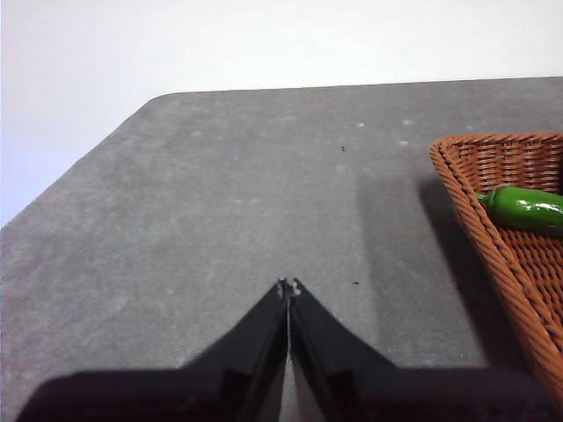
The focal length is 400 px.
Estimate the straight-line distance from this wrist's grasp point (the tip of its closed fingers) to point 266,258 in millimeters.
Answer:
197

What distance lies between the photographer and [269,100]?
0.690m

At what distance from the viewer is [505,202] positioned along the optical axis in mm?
312

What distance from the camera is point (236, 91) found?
2.436ft

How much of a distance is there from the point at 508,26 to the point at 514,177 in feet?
1.465

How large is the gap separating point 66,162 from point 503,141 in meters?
0.802

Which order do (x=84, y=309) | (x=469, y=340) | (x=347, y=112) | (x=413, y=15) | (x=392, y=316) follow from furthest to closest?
1. (x=413, y=15)
2. (x=347, y=112)
3. (x=84, y=309)
4. (x=392, y=316)
5. (x=469, y=340)

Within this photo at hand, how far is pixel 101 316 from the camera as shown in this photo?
285 millimetres

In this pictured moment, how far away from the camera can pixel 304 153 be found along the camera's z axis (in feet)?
1.625

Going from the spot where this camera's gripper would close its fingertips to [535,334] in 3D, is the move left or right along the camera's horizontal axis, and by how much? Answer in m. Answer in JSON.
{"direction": "right", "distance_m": 0.110}

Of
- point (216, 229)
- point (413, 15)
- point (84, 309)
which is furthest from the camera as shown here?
point (413, 15)

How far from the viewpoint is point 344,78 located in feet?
2.367

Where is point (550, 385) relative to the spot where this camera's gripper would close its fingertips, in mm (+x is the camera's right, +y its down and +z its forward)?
(108, 45, 32)

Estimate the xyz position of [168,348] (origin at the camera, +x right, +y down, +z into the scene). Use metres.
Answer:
(-0.077, 0.088, 0.258)

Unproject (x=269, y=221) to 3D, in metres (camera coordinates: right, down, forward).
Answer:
(-0.017, 0.010, 0.372)

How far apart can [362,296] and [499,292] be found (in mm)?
93

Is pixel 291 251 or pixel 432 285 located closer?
pixel 432 285

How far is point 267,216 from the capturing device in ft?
1.243

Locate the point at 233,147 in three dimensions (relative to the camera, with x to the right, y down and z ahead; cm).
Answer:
(-7.2, -8.5, 52.4)

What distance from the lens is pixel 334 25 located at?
67.7 centimetres

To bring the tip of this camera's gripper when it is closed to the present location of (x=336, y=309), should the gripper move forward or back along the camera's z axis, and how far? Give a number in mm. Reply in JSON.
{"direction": "forward", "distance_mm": 144}

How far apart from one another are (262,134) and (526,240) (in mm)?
355

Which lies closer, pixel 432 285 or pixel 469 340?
pixel 469 340

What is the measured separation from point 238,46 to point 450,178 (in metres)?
0.522

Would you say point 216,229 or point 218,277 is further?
point 216,229

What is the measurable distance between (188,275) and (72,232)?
0.458ft

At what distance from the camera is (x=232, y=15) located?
675 millimetres
